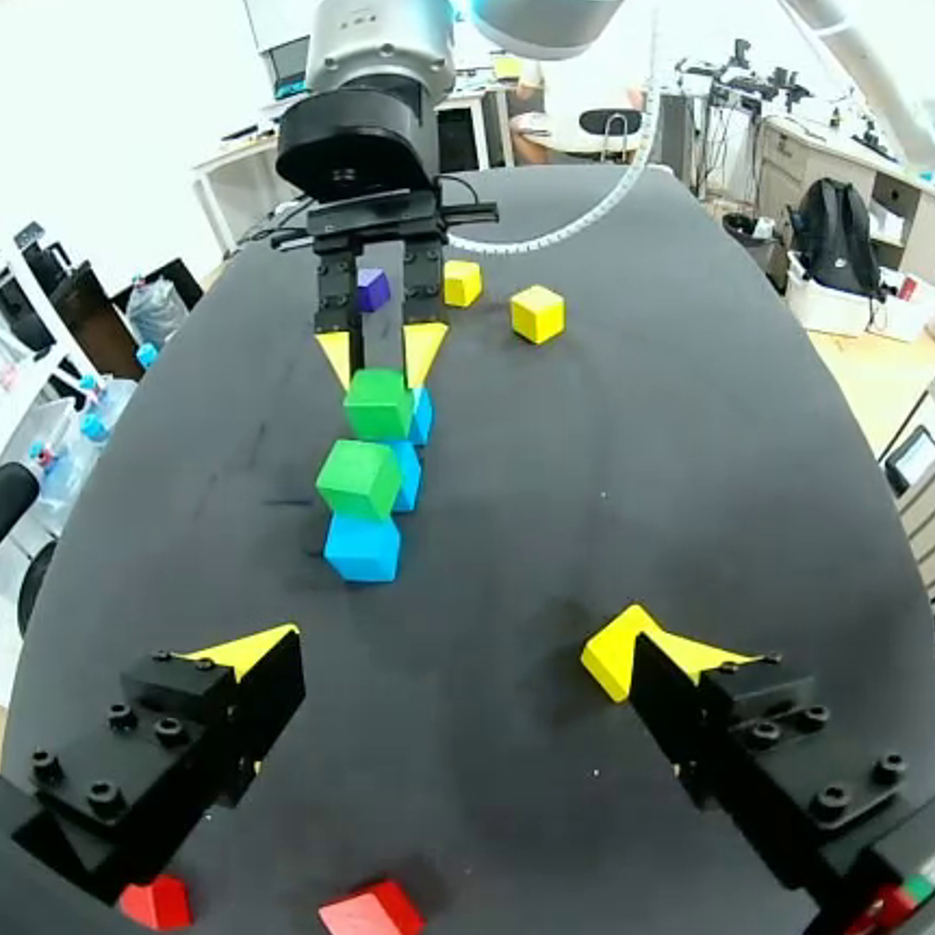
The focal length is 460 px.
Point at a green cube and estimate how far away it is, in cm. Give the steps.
Location: (361, 478)
Opposite edges: (323, 473), (400, 486)
Size in pixels = sqrt((400 - 323)^2 + (486 - 473)^2) = 78 px
Real size ≈ 3.9 cm
Depth = focal length * real size / size in pixels = 460 * 3.9 / 78 = 23.0 cm
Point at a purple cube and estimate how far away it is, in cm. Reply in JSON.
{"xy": [374, 289], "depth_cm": 39.1}
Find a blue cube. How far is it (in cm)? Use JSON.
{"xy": [365, 545], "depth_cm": 22.3}
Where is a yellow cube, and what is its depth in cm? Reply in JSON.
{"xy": [539, 311], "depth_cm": 32.1}
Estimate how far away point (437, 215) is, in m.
0.220
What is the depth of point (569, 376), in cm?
31.9
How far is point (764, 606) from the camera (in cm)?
19.9
